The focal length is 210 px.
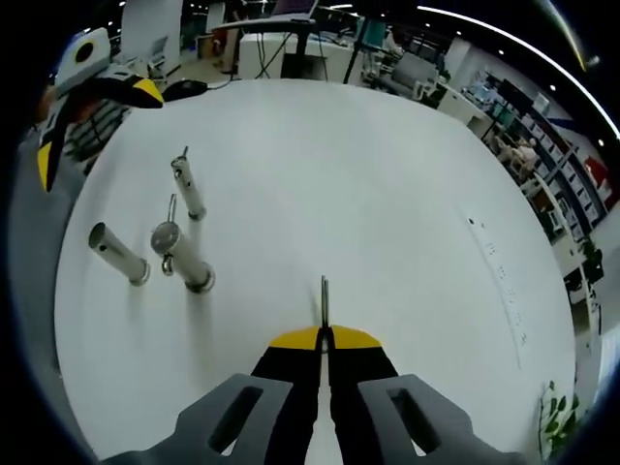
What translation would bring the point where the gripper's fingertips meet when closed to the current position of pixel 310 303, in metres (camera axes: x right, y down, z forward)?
(-0.011, -0.011, 0.025)

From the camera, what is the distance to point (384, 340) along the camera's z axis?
0.146m

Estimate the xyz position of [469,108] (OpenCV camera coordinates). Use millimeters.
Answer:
(2254, -1947, 2013)

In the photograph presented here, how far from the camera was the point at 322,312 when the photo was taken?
143 millimetres

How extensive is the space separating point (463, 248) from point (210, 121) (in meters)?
0.408

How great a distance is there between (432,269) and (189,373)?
240 millimetres

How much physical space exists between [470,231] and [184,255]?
1.096 ft

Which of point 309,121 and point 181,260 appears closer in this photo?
point 181,260

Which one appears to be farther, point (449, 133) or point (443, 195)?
point (449, 133)

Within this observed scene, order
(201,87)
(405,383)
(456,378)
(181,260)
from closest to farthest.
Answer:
(405,383), (181,260), (456,378), (201,87)

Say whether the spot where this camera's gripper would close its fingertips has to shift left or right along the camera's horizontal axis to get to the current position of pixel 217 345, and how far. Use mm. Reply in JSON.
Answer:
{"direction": "left", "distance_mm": 77}

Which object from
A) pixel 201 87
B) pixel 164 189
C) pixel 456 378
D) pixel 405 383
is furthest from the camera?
pixel 201 87

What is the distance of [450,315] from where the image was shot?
0.169 meters

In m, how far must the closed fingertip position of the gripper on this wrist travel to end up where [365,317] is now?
0.043

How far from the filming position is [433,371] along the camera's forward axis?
136mm

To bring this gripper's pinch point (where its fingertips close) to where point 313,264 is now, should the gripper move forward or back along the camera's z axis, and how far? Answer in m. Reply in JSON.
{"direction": "forward", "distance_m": 0.042}

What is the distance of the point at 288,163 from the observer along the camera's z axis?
22.6cm

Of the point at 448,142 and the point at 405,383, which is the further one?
the point at 448,142

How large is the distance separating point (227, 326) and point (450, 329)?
0.203 meters

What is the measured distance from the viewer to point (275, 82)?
37.7 centimetres

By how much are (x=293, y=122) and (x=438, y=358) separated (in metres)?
0.354

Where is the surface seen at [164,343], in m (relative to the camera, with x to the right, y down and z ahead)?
(-0.116, 0.080, 0.105)

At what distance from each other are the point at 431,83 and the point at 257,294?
10.724 feet

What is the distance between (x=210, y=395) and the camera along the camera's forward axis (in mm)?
44

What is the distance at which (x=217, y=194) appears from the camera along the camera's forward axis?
0.601 ft

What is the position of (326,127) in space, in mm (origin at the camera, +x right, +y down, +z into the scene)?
(11, -172, 291)

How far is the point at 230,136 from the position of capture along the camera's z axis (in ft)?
0.773
